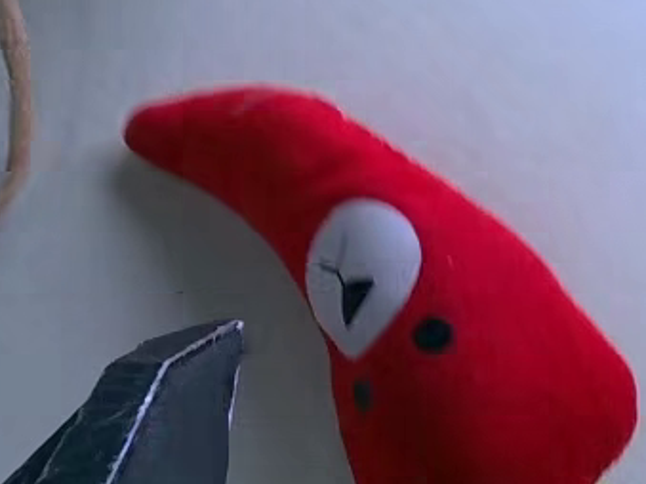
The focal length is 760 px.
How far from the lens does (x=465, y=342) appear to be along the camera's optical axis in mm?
113

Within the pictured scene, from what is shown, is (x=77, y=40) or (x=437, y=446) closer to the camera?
(x=437, y=446)

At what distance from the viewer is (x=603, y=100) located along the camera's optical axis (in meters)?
0.162

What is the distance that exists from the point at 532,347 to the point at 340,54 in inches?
3.23

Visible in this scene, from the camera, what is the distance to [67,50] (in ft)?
0.534

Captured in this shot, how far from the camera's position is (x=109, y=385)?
0.256 feet

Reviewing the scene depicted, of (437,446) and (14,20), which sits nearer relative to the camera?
(437,446)

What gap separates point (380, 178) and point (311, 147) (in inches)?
0.58

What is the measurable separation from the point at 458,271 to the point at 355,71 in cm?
6.4

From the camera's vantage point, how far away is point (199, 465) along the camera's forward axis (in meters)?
0.086

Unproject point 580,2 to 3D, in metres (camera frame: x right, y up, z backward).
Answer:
(0.060, 0.056, -0.171)

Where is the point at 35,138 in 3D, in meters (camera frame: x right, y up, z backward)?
(-0.056, 0.020, -0.156)

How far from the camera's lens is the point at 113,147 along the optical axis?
0.156 m

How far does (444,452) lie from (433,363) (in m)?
0.013

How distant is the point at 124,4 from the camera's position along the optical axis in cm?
16.8

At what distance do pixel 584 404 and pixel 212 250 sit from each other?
0.074 meters

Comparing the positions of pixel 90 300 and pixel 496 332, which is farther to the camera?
pixel 90 300

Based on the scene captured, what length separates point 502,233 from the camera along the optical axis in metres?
0.122

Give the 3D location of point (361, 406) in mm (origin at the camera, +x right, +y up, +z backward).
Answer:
(6, -26, -119)

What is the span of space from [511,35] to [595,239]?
5.1 cm

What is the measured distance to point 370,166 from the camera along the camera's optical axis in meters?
0.129
